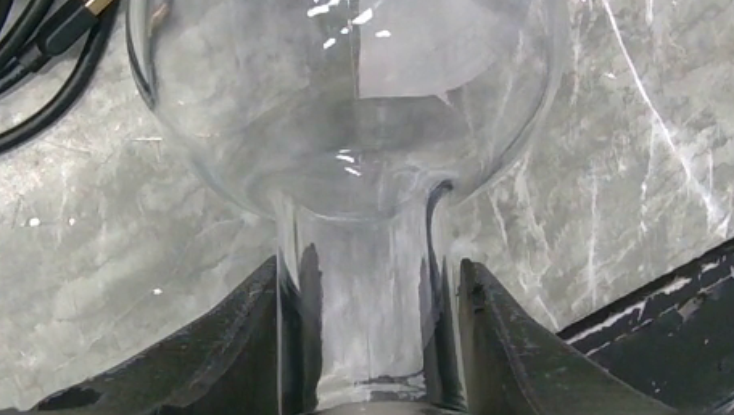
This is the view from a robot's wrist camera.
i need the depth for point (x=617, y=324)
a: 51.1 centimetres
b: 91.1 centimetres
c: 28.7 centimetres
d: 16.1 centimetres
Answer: c
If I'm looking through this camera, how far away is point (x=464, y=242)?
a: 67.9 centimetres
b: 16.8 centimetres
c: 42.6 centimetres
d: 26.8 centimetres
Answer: d
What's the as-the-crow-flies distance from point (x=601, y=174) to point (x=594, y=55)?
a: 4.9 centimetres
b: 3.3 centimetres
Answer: a
